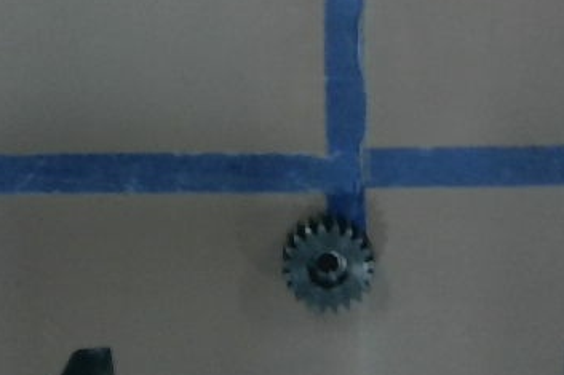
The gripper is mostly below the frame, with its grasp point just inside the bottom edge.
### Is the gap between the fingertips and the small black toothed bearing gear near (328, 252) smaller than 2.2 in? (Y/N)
Y.

